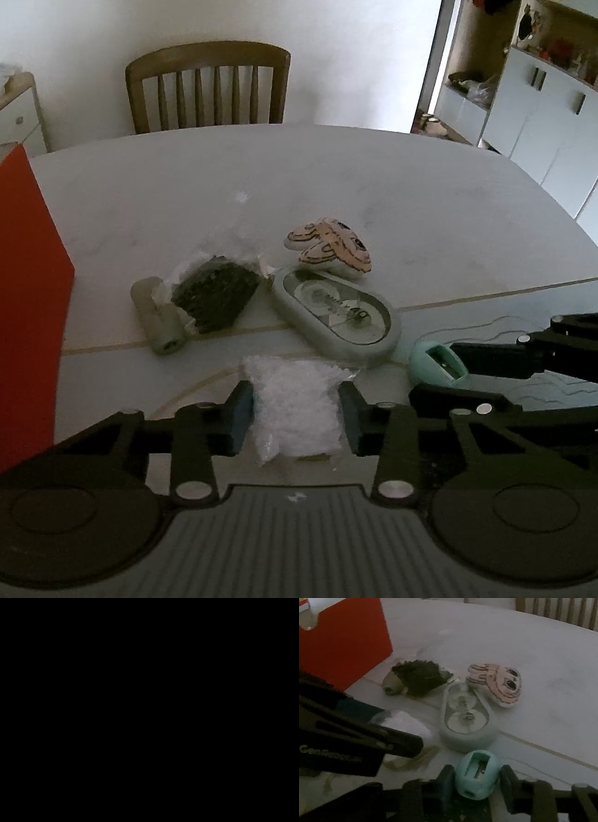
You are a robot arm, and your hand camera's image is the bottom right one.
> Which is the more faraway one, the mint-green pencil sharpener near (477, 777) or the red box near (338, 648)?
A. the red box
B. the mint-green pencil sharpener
A
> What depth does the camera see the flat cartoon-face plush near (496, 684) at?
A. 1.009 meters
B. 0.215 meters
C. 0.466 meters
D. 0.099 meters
B
